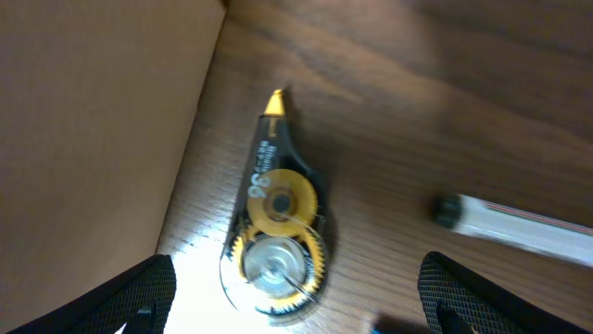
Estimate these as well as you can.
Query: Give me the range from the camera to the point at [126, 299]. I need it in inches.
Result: 2.8
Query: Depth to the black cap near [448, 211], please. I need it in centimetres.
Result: 12.4
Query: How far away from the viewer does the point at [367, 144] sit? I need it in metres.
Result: 0.137
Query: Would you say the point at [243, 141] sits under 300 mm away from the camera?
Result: yes
